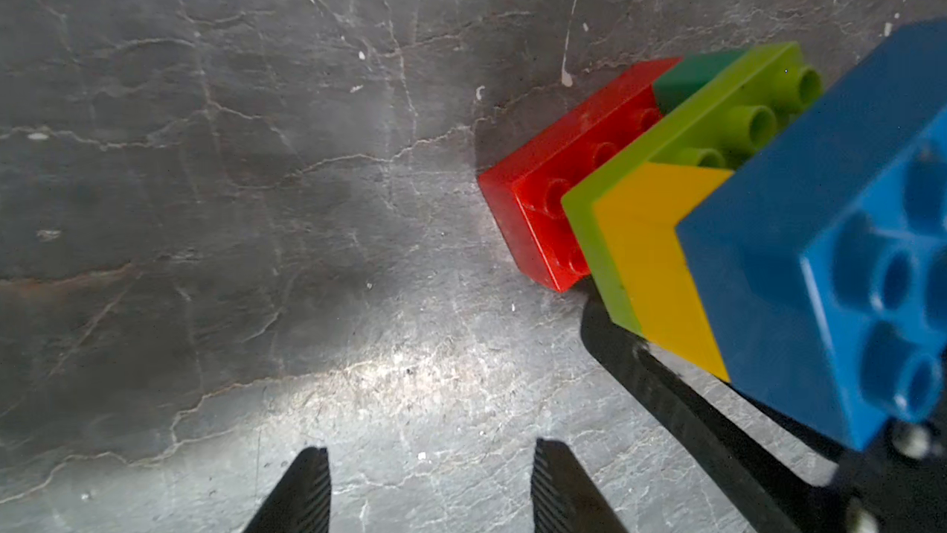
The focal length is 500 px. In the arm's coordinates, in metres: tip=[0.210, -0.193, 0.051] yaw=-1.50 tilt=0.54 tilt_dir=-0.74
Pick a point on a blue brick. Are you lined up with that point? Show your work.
Blue brick: pixel (853, 247)
Spot straight below the gripper: (369, 384)
Gap right in the picture ≈ 0.043 m
Gap up in the picture ≈ 0.047 m
Picture right, in the arm's axes = (cos(yaw), sin(yaw)) = (cos(-1.50), sin(-1.50)) = (0.071, -0.997)
Picture up, in the arm's axes = (-sin(yaw), cos(yaw)) = (0.997, 0.071)
Move = gap right * picture right + gap up * picture up = 0.043 * (0.071, -0.997) + 0.047 * (0.997, 0.071) = (0.050, -0.040) m
New position = tip + move = (0.210, -0.193) + (0.050, -0.040) = (0.260, -0.233) m
Distance to move = sqrt(0.050^2 + (-0.040)^2) = 0.064 m
Lined up (within 0.02 m)? 0.064 >= 0.02, so no
